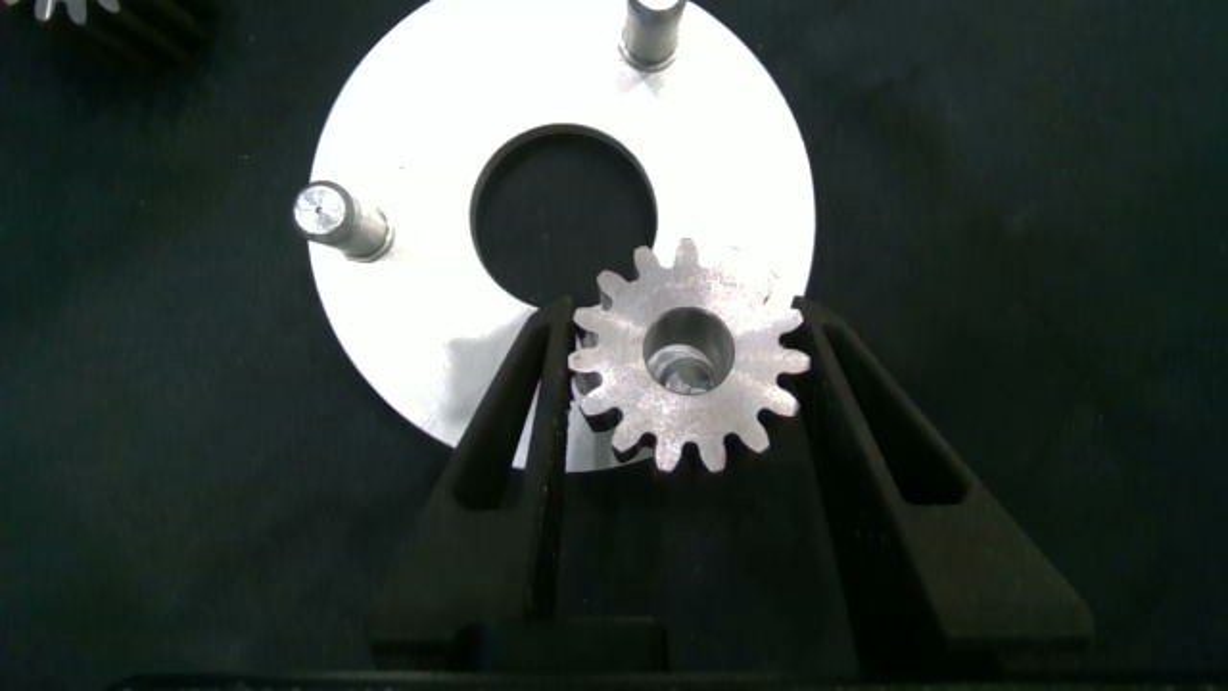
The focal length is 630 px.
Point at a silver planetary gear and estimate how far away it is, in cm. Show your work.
Pixel: (680, 361)
Edges: (577, 309), (784, 415)
Span in pixels = sqrt((784 - 577)^2 + (415 - 309)^2) = 233 px
Physical span: about 3.8 cm
Distance = focal length * physical span / span in pixels = 630 * 3.8 / 233 = 10.3 cm
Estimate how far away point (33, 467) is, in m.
0.17
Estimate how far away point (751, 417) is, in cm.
10.1
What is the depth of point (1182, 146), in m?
0.18
